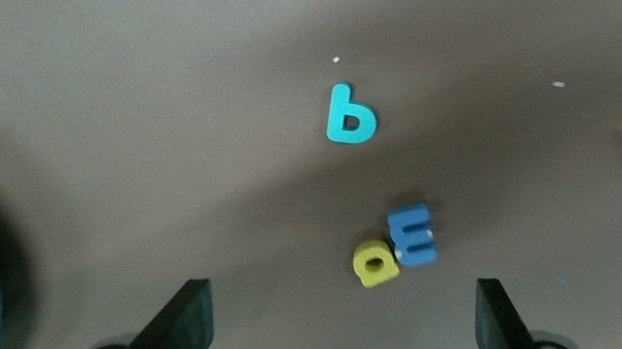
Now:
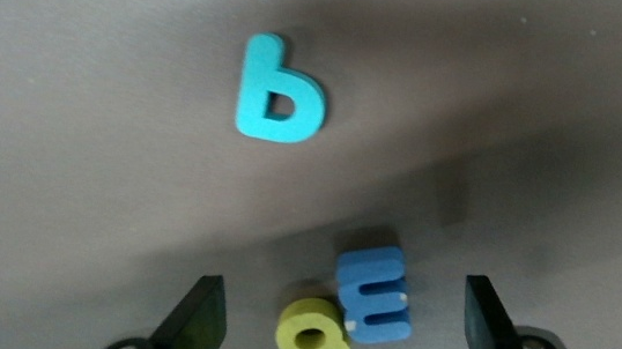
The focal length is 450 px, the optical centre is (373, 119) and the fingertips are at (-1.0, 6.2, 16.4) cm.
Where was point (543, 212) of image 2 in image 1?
[512, 171]
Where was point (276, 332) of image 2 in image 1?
[353, 261]
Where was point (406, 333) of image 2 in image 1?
[433, 258]
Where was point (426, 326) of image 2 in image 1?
[446, 253]
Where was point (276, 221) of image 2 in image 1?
[349, 190]
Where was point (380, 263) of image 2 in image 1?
[414, 211]
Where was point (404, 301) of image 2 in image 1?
[430, 236]
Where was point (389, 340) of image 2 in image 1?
[423, 263]
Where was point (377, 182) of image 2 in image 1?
[408, 162]
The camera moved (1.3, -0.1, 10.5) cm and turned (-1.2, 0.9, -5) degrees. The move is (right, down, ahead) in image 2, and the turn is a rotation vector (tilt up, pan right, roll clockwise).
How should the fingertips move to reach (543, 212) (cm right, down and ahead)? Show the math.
In image 1: (512, 171)
Lens distortion: small
Without the rotation = (512, 171) rotated by (1.2, -0.9, 5) degrees = (499, 173)
Disparity in x = 499 - 543 = -44 px
Pixels from centre = 499 - 373 = 126 px
Depth = (focal length * move right - pixels from centre * move ahead) / disparity = (450 * 1.3 - 126 * 10.5) / (-44) = (585 - 1323) / (-44) = -738 / (-44) = 16.8 cm
Right of the camera = (x - centre x) * depth / focal length = (543 - 373) * 16.8 / 450 = 6.3 cm
Down from the camera = (y - centre y) * depth / focal length = (212 - 119) * 16.8 / 450 = 3.5 cm
Offset = (right, down, depth) - fingertips = (6.3, 3.5, 16.8) - (-1.0, 6.2, 16.4) = (7.3, -2.7, 0.4) cm
Is that point where the fingertips would close? no
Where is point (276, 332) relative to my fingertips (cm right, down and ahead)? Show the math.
In image 1: (353, 261)
Lens distortion: small
Without the rotation = (353, 261) rotated by (1.2, -0.9, 5) degrees = (334, 248)
Disparity in y = 248 - 332 = -84 px
Pixels from centre = 248 - 119 = 129 px
Depth = (focal length * move down - pixels from centre * move ahead) / disparity = (450 * (-0.1) - 129 * 10.5) / (-84) = (-45 - 1354.5) / (-84) = -1399.5 / (-84) = 16.7 cm
Right of the camera = (x - centre x) * depth / focal length = (276 - 373) * 16.7 / 450 = -3.6 cm
Down from the camera = (y - centre y) * depth / focal length = (332 - 119) * 16.7 / 450 = 7.9 cm
Offset = (right, down, depth) - fingertips = (-3.6, 7.9, 16.7) - (-1.0, 6.2, 16.4) = (-2.6, 1.7, 0.3) cm
Is that point where the fingertips would close? maybe
